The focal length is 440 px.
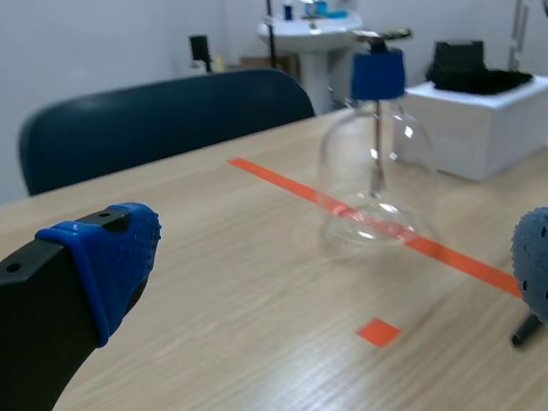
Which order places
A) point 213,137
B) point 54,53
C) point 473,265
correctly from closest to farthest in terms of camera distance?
point 473,265 < point 213,137 < point 54,53

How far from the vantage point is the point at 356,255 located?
1.104 ft

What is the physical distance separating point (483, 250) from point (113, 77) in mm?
1707

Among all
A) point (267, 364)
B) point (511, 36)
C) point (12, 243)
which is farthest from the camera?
point (511, 36)

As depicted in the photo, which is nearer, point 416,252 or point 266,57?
point 416,252

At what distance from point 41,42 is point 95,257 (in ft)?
5.54

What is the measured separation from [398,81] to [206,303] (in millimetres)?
202

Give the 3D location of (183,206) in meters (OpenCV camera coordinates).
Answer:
(-0.087, 0.002, 0.437)

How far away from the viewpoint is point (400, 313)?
0.893 feet

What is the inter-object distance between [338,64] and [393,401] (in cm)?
253.0

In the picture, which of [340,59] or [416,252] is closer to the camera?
[416,252]

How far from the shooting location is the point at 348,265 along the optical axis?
32.6 centimetres

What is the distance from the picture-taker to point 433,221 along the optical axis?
0.38 meters

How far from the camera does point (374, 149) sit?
0.32 metres

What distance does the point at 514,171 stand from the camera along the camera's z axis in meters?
0.46

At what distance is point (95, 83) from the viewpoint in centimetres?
169.2

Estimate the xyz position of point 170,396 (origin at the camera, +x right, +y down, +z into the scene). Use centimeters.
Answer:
(-5.4, 9.9, 22.6)

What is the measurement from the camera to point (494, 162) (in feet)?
1.45

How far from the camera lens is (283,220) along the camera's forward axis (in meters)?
0.40

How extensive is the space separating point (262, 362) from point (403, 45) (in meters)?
2.54

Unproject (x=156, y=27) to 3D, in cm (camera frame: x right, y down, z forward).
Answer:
(-48.6, -74.0, 190.1)

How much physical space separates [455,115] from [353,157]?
6.85 inches

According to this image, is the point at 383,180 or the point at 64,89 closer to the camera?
the point at 383,180
